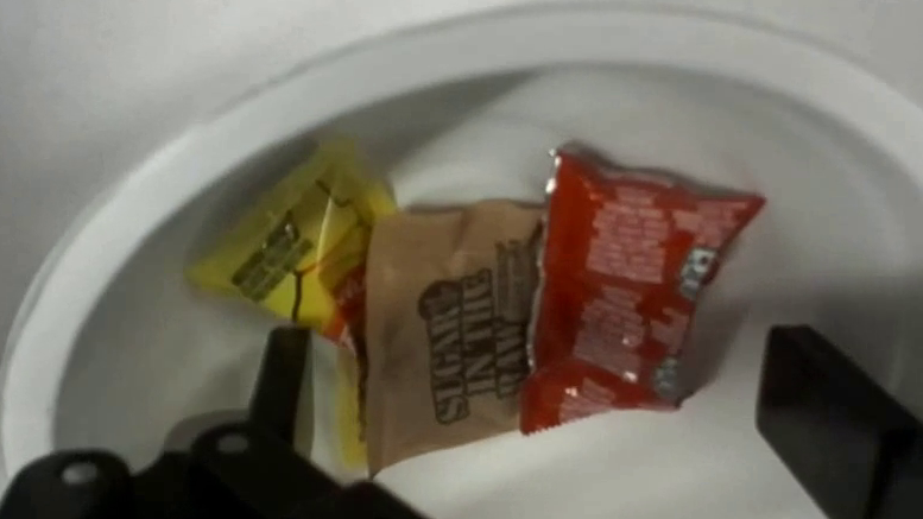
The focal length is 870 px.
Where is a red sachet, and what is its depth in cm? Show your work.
Location: (644, 228)
Endpoints: (594, 412), (661, 172)
Apparent size = sqrt((661 - 594)**2 + (412 - 172)**2) = 249 px
Physical size ~ 5.0 cm
Distance from the camera = focal length * physical size / apparent size = 870 * 5.0 / 249 = 17.5 cm
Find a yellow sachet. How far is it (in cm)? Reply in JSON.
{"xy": [285, 264], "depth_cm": 15.6}
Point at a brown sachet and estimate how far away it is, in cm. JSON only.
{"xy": [454, 254], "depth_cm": 16.4}
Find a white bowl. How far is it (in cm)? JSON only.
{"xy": [877, 254], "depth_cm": 14.3}
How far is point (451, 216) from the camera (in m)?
0.162
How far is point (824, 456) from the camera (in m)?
0.138
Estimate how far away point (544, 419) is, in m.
0.177
